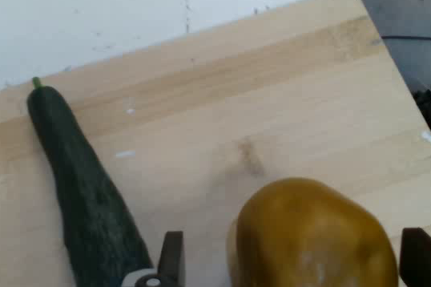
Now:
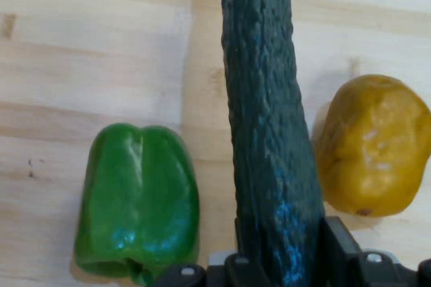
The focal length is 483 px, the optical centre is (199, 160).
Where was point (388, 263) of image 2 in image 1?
on the gripper
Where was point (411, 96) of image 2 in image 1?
[337, 215]
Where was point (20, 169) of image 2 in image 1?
out of view
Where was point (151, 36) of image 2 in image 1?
out of view
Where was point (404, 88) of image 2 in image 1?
[322, 204]
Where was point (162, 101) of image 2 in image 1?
out of view
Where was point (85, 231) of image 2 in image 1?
out of view
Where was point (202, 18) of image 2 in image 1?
[24, 173]
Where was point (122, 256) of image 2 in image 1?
out of view
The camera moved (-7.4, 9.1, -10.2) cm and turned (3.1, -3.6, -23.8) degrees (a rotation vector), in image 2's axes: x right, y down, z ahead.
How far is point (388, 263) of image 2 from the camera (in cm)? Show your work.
In image 1: it moves with the camera, so can't triangulate
Estimated depth ≈ 13.2 cm
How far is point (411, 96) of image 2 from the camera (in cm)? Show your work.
In image 1: (337, 215)
Lens distortion: small
Without the rotation = (337, 215) rotated by (-3.1, 3.6, 23.8) degrees = (331, 301)
Shift in y = 301 − 96 = 205 px
Pixels from centre = 301 − 160 = 141 px
Depth = (focal length × move down − pixels from centre × move ahead) ÷ shift = (483 × 9.1 − 141 × (-10.2)) ÷ 205 = (4395.3 − (-1438.2)) ÷ 205 = 5833.5 ÷ 205 = 28.5 cm
